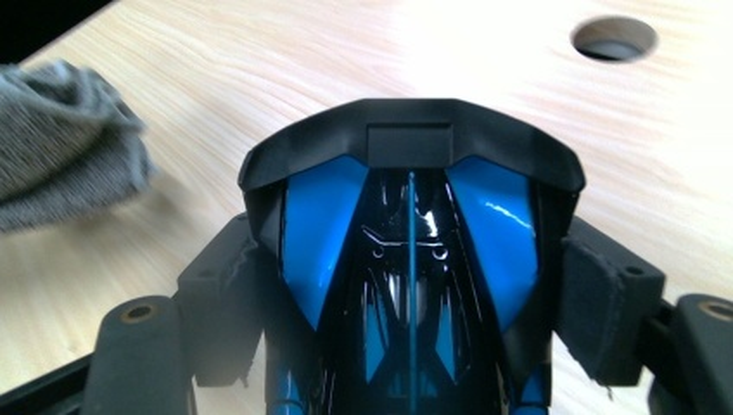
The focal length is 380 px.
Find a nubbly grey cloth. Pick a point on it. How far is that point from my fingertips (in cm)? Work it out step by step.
Where the fingertips would meet: pixel (395, 229), depth ≈ 11.2 cm
Nubbly grey cloth: pixel (75, 161), depth ≈ 20.1 cm
Forward = object depth - fingertip depth = 20.1 - 11.2 = 8.9 cm
Right of the fingertips ≈ -16.5 cm
Down from the fingertips ≈ -3.1 cm
Distance = √(forward² + right² + down²) = √(8.9² + (-16.5)² + (-3.1)²) = 19.0 cm
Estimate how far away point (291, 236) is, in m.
0.072
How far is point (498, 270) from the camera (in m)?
0.071
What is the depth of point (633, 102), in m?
0.220
